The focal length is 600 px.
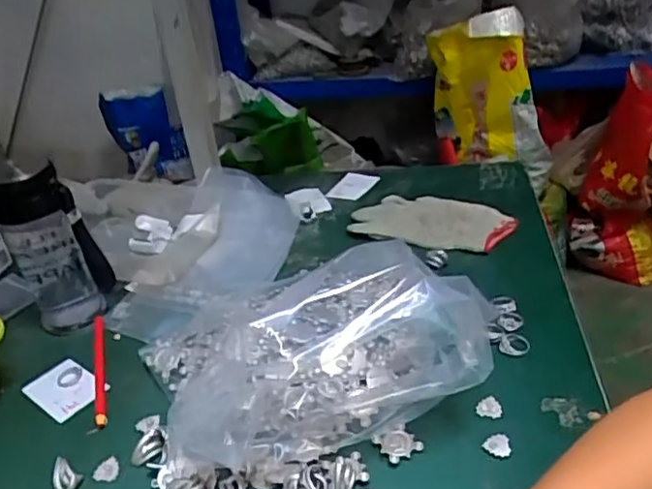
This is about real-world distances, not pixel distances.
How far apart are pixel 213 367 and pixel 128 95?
6.549 feet

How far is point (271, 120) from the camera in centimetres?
193.2

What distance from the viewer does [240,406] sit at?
50.6 centimetres

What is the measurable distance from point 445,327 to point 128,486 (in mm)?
280

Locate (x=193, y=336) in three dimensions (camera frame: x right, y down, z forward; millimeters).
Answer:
(-133, 92, 609)

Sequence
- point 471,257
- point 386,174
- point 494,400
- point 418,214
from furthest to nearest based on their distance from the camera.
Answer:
point 386,174, point 418,214, point 471,257, point 494,400

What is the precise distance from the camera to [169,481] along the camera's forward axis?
467 mm

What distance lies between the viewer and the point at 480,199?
0.772m

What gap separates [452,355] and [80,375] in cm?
37.8

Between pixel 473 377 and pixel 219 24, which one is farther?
pixel 219 24

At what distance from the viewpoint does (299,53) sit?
2.156 m

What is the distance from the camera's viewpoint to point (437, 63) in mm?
1592

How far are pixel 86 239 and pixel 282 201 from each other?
25.8 centimetres

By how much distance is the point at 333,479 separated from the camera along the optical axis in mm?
453

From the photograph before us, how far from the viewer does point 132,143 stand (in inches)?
94.25

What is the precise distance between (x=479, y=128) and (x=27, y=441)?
134.1 centimetres

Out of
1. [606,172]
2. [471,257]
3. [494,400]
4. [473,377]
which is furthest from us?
[606,172]

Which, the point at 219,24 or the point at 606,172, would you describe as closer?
the point at 606,172

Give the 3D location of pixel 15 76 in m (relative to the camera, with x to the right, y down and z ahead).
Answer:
(-1.184, -0.639, 2.335)

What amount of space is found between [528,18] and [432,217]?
982 mm

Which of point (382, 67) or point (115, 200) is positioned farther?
point (382, 67)

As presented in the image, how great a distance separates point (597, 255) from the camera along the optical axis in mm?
1733

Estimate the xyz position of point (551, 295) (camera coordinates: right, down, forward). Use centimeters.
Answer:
(23.0, 5.2, 60.5)
